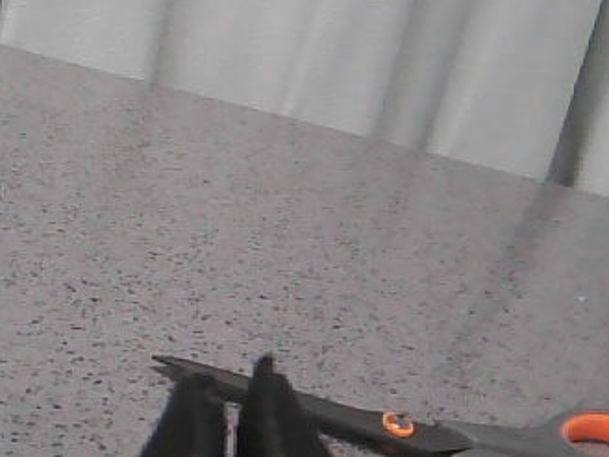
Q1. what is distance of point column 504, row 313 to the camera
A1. About 42.9 centimeters.

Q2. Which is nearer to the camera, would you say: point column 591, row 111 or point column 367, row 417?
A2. Looks like point column 367, row 417.

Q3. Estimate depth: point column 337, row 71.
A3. It's about 59.6 centimeters away.

